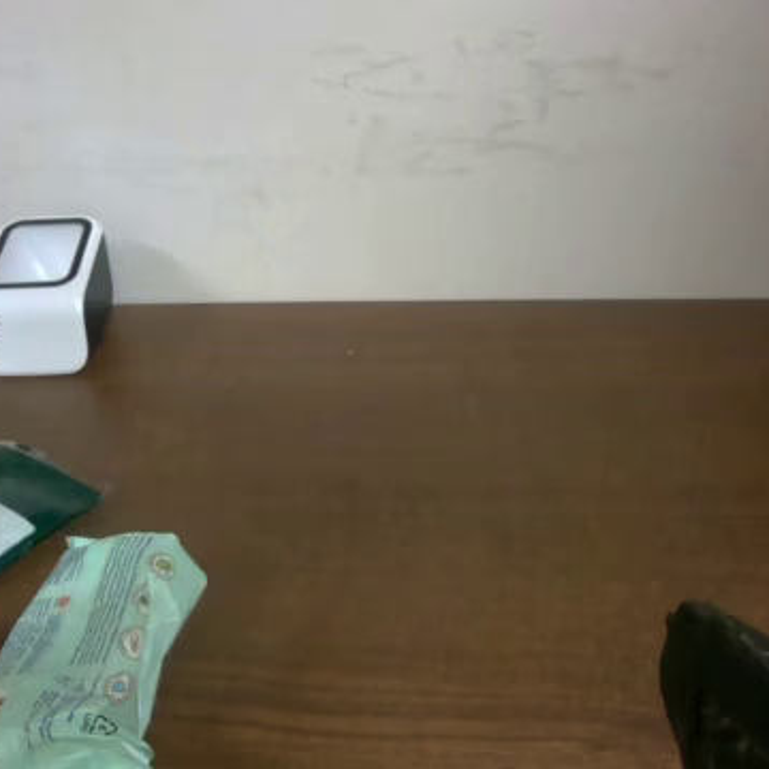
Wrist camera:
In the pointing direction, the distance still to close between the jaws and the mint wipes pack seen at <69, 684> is 4 inches.
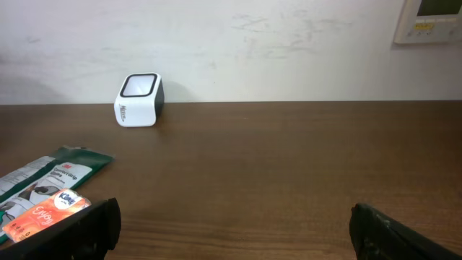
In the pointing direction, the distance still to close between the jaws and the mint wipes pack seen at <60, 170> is 9 inches.
